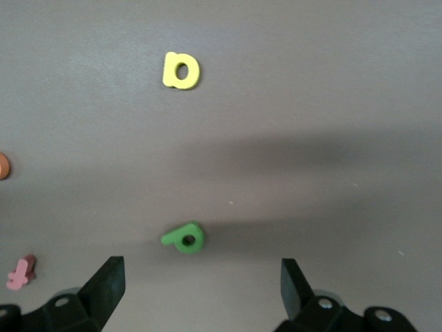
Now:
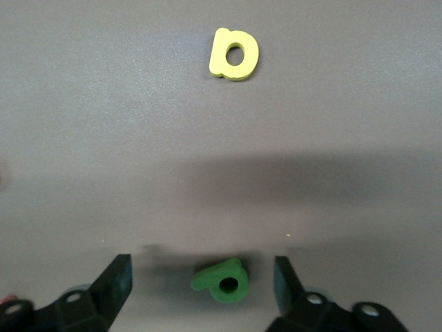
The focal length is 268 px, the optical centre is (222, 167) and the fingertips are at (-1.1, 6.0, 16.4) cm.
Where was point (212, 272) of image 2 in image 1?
[176, 231]
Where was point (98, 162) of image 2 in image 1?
[87, 153]
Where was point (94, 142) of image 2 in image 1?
[83, 139]
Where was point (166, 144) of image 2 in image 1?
[136, 139]
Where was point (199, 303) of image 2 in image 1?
[168, 254]
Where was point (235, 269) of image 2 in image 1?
[192, 228]
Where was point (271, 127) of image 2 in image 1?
[214, 123]
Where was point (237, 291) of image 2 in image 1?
[195, 244]
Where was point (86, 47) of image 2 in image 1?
[71, 67]
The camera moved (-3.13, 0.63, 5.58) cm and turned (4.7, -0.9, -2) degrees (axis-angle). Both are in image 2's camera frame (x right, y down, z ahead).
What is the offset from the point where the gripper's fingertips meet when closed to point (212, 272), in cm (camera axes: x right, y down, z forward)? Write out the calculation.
In image 1: (176, 231)
Lens distortion: small
With the camera's turn undone = (176, 231) rotated by (-4.7, 0.9, 2) degrees = (177, 253)
Parallax in x = 177 − 212 = -35 px
Pixels from centre = 177 − 222 = -45 px
Depth = (focal length × move right − pixels from centre × move ahead) ÷ parallax = (268 × (-3.13) − (-45) × 5.58) ÷ (-35) = (-838.84 − (-251.1)) ÷ (-35) = -587.74 ÷ (-35) = 16.8 cm
Right of the camera = (x − centre x) × depth ÷ focal length = (212 − 222) × 16.8 ÷ 268 = -0.6 cm
Down from the camera = (y − centre y) × depth ÷ focal length = (272 − 167) × 16.8 ÷ 268 = 6.6 cm
Offset = (right, down, depth) − fingertips = (-0.6, 6.6, 16.8) − (-1.1, 6.0, 16.4) = (0.5, 0.6, 0.4) cm
Is that point where the fingertips would close? yes
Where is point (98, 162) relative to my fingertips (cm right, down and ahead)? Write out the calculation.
In image 1: (87, 153)
Lens distortion: small
With the camera's turn undone = (87, 153) rotated by (-4.7, 0.9, 2) degrees = (93, 170)
Parallax in y = 170 − 162 = 8 px, too small to triangulate
Estimated depth ≈ 16.2 cm
Right of the camera = (x − centre x) × depth ÷ focal length = (98 − 222) × 16.2 ÷ 268 = -7.5 cm
Down from the camera = (y − centre y) × depth ÷ focal length = (162 − 167) × 16.2 ÷ 268 = -0.3 cm
Offset = (right, down, depth) − fingertips = (-7.5, -0.3, 16.2) − (-1.1, 6.0, 16.4) = (-6.4, -6.3, -0.2) cm
Is that point where the fingertips would close? no
